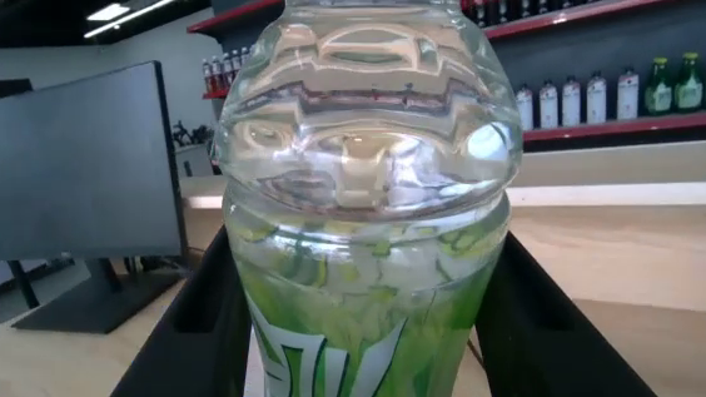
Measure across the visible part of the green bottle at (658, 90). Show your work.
Physical size ≈ 20.5 cm
Edge pixels: (658, 58), (658, 114)
Apparent size = 114 − 58 = 56 px
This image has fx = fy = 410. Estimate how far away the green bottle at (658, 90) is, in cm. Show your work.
Distance = focal length × physical size / apparent size = 410 × 20.5 / 56 = 150.1 cm
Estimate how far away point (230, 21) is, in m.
2.151
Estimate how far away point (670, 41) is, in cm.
153.4
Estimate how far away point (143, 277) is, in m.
0.804
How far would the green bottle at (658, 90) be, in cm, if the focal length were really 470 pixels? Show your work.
Distance = focal length × physical size / apparent size = 470 × 20.5 / 56 = 172.1 cm
